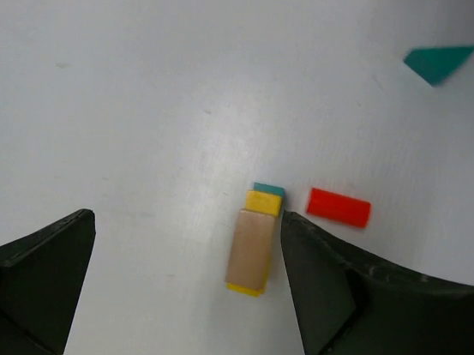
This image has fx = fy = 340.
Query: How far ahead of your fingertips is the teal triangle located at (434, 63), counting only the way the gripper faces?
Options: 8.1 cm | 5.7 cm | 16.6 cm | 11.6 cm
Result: 16.6 cm
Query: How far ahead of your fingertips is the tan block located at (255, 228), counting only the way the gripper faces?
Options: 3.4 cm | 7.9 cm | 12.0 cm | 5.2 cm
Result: 3.4 cm
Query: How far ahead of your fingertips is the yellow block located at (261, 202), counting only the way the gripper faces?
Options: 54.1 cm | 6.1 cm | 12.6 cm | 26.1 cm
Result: 6.1 cm
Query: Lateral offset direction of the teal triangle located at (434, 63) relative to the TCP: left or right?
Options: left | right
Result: right
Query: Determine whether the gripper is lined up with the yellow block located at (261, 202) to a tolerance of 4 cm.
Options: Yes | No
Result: No
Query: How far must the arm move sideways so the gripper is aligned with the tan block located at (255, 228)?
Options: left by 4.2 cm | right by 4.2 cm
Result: right by 4.2 cm
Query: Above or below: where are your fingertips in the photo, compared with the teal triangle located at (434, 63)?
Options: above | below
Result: below
